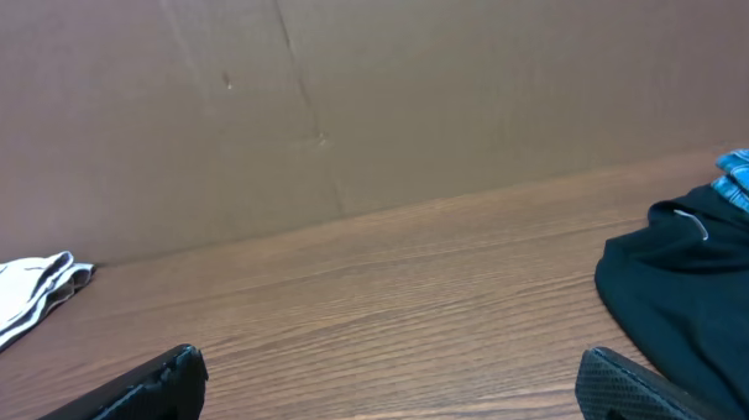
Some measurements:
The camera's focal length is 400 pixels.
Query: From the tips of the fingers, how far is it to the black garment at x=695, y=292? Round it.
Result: 13 in
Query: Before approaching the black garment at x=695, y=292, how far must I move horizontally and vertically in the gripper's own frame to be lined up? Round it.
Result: 10 in to the right and 4 in down
